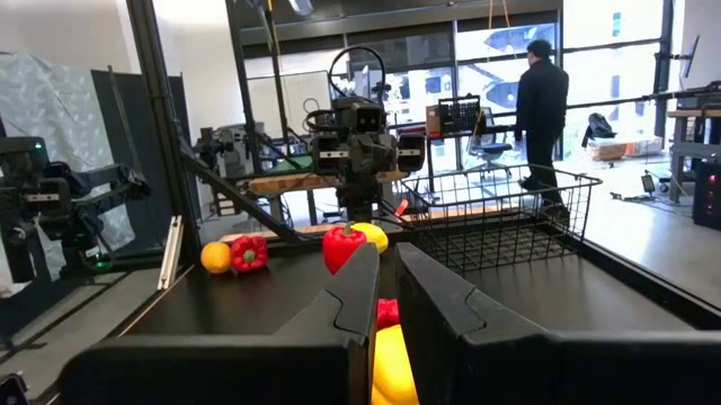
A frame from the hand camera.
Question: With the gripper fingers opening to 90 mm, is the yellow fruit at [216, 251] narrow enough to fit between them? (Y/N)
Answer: Y

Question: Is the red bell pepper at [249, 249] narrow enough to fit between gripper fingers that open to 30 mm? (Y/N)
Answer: N

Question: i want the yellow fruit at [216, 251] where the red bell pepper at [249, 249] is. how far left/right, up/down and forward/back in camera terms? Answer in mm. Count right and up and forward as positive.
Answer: (60, 4, 3)

